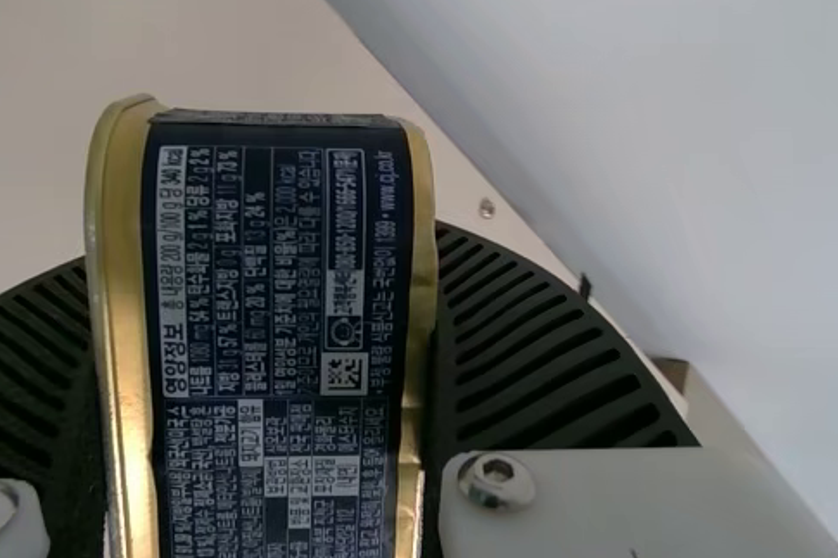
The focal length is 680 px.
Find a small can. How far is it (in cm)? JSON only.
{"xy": [263, 253], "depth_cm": 9.5}
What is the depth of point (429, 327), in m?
0.10
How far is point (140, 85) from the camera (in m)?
0.30
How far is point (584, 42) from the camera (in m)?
0.41
